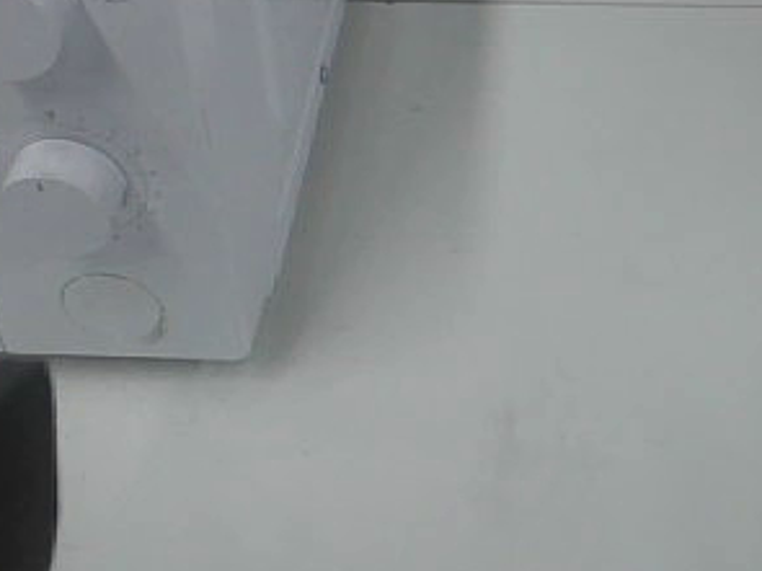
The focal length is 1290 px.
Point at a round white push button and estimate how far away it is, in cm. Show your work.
Location: (109, 311)
Endpoints: (65, 308), (161, 308)
Size in the image = 161 - 65 = 96 px
True size ≈ 3.4 cm
Depth = focal length × true size / size in the image = 1290 × 3.4 / 96 = 45.7 cm
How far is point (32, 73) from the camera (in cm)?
36.6
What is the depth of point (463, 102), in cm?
59.5
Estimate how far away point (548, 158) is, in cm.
56.5
